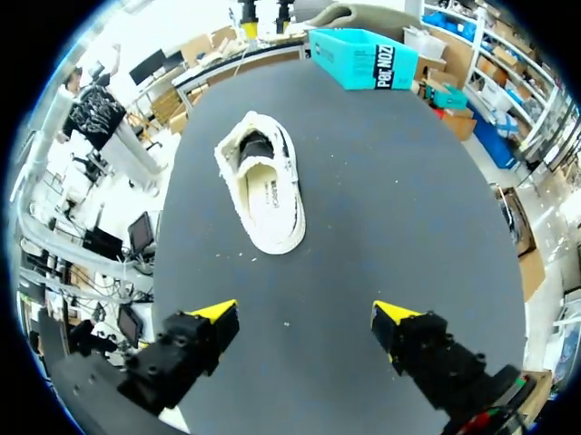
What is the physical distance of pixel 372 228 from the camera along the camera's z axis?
25.0 cm

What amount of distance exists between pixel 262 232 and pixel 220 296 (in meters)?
0.115

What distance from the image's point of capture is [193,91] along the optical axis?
58.70 inches

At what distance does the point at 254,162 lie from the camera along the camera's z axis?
8.24 inches

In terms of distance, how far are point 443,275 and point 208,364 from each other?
283mm

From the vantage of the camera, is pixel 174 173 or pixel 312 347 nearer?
pixel 312 347

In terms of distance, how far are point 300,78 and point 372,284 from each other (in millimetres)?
598

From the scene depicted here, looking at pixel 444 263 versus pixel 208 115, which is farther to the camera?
pixel 208 115

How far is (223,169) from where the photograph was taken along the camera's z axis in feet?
0.683

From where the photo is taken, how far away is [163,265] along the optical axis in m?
0.274

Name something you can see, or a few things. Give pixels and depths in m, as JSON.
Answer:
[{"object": "pale insole", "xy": [270, 198], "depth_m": 0.262}]

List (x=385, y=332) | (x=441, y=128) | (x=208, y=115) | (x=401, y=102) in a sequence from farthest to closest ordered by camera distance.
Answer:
(x=208, y=115) > (x=401, y=102) > (x=441, y=128) > (x=385, y=332)

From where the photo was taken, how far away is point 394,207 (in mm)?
257

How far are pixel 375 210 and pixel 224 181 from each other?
260 millimetres

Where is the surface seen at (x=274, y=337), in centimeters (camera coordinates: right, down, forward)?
(-3.6, 13.5, 21.4)

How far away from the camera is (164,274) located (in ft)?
0.876

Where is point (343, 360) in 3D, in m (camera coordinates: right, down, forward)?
(0.051, 0.159, 0.193)

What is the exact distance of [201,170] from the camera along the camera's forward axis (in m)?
0.341
